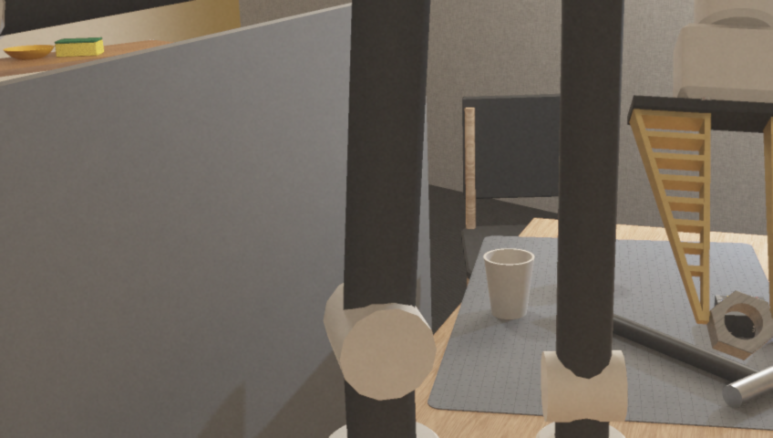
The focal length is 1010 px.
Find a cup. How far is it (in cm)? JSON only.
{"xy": [509, 281], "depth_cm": 137.7}
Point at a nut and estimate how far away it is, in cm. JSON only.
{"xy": [747, 307], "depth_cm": 45.8}
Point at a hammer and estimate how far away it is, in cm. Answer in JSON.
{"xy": [703, 359], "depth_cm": 121.2}
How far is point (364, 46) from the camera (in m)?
0.881
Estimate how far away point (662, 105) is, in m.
0.489
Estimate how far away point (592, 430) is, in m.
0.982
